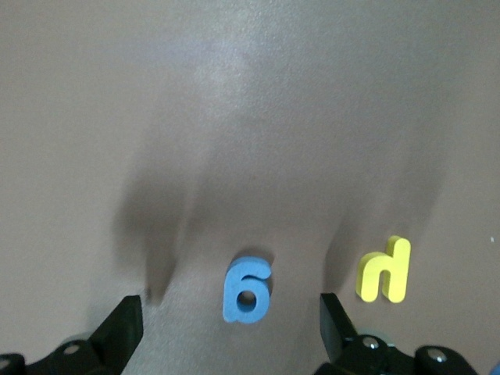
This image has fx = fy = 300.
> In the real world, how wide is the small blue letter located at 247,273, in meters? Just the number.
0.022
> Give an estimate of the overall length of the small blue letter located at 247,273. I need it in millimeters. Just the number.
34
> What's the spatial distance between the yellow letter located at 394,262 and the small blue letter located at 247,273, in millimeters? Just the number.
74
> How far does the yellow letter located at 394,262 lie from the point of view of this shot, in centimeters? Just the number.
15.1
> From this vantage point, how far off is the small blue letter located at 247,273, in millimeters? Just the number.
149
